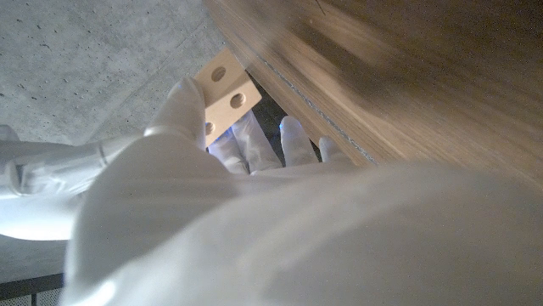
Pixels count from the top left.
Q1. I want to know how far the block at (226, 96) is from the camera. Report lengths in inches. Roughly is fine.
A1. 5 inches

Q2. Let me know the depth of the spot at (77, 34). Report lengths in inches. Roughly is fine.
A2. 20 inches

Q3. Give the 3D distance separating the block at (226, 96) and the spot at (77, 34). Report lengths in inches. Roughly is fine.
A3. 27 inches

